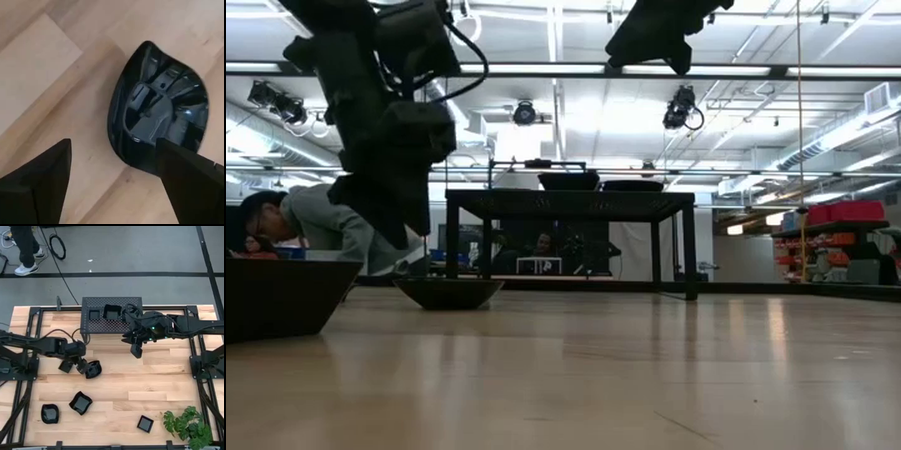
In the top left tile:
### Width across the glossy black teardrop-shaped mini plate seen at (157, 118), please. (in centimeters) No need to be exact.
8 centimeters

